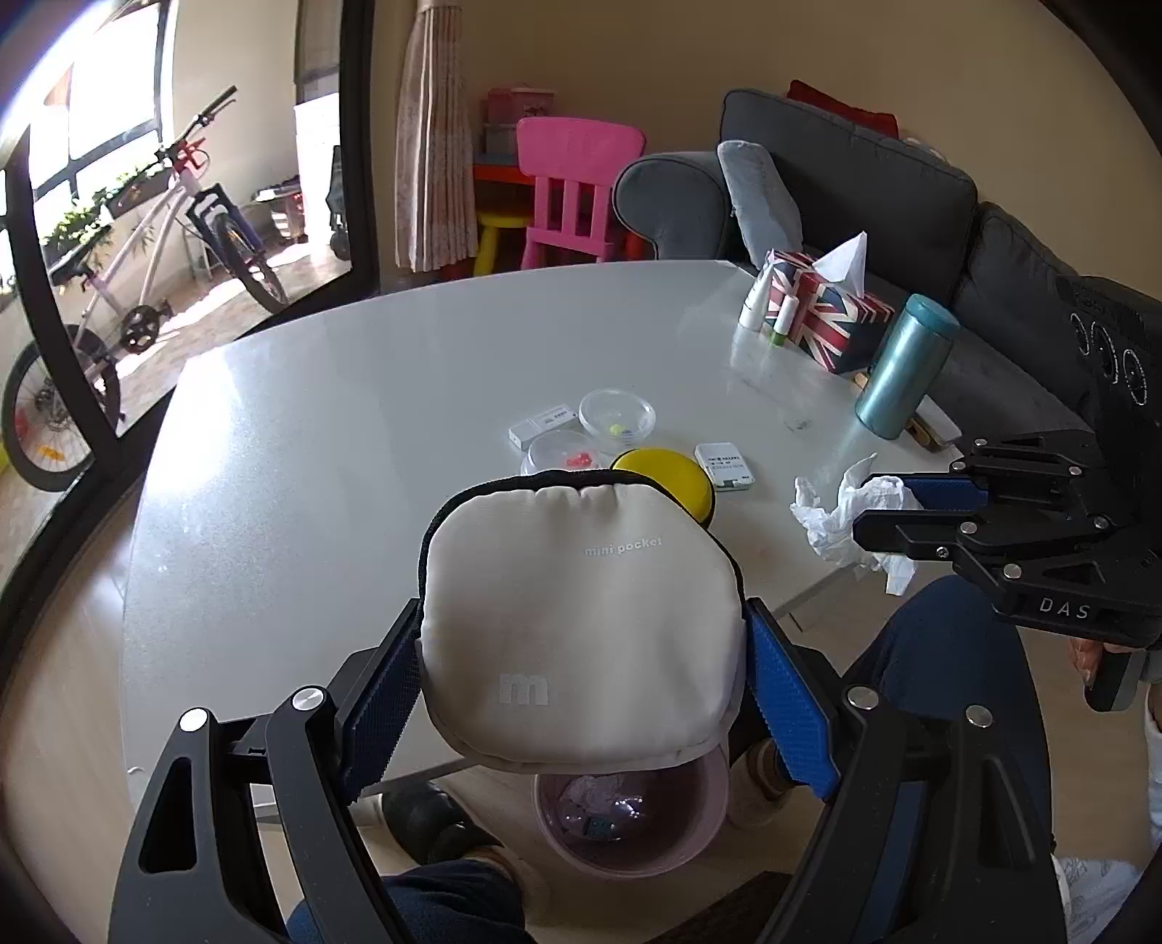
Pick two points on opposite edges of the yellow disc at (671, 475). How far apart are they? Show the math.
Actual span ≈ 6.8 cm
Edges: (631, 450), (714, 502)
Apparent span = √((714 − 631)² + (502 − 450)²) = 98 px
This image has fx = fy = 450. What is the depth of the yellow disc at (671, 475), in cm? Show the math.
Depth = focal length × actual span ÷ apparent span = 450 × 6.8 ÷ 98 = 31.2 cm
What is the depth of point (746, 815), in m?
0.496
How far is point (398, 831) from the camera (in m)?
0.430
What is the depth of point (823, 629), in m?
0.754
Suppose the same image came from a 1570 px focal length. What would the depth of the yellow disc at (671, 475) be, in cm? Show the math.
Depth = focal length × actual span ÷ apparent span = 1570 × 6.8 ÷ 98 = 108.9 cm
